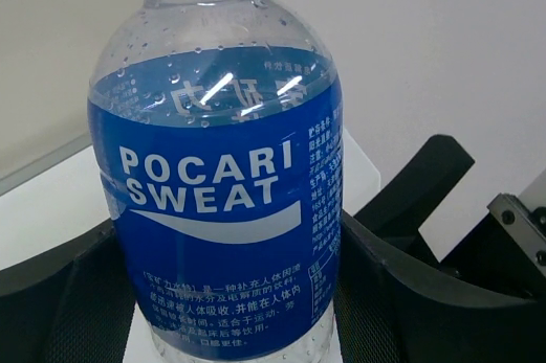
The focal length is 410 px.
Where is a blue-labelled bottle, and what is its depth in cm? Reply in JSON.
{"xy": [216, 91], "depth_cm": 7.8}
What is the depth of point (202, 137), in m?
0.07
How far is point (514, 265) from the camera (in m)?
0.17
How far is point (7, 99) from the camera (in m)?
0.51
